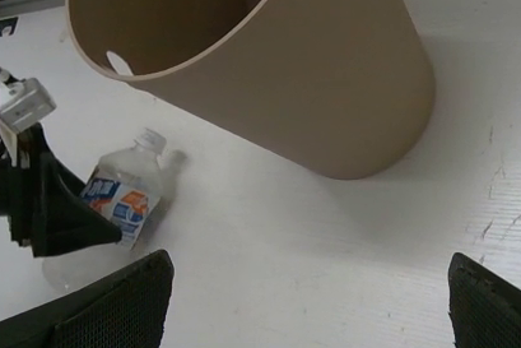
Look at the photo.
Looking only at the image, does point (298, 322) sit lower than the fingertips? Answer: Yes.
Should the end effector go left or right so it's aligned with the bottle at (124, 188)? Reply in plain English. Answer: With respect to the fingers, the bottle at (124, 188) is located on the left.
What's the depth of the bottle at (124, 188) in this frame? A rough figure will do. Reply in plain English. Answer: Looking through the camera, the bottle at (124, 188) is about 53 cm away.
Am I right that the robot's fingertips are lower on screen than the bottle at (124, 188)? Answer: Yes.
